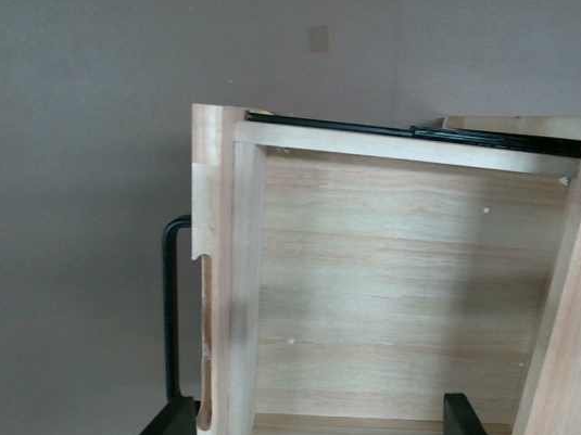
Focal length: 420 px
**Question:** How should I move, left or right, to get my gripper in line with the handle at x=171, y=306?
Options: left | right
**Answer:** left

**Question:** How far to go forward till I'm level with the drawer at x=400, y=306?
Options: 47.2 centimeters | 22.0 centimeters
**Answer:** 22.0 centimeters

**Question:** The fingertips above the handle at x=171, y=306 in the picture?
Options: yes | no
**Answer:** no

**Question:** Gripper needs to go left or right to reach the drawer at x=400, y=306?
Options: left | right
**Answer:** right

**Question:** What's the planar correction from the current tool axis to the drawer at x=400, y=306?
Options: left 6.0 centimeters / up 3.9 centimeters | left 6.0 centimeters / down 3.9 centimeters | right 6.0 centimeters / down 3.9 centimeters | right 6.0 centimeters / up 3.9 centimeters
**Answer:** right 6.0 centimeters / down 3.9 centimeters

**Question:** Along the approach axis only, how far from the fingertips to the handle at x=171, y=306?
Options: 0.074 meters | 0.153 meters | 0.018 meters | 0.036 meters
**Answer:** 0.153 meters

